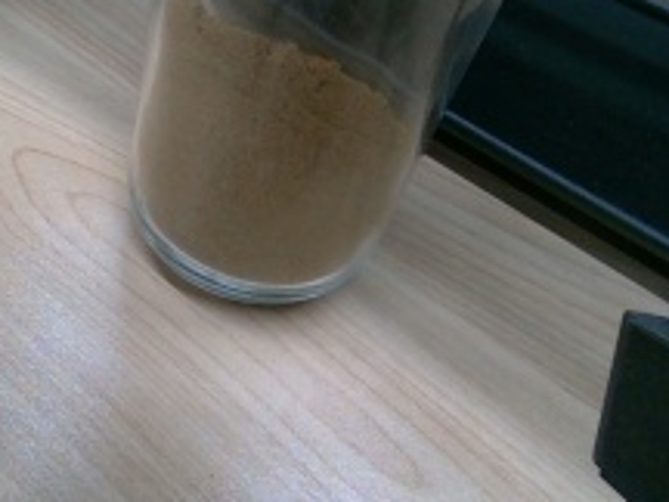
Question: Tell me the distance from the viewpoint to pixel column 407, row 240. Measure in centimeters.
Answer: 16.0 cm.

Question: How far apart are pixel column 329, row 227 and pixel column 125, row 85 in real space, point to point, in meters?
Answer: 0.087 m.

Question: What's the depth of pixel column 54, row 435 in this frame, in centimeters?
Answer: 9.6 cm.

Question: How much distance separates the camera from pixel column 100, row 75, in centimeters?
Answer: 17.3 cm.

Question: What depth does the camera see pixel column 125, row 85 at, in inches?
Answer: 6.8 in.

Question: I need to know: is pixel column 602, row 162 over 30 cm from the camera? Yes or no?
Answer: No.

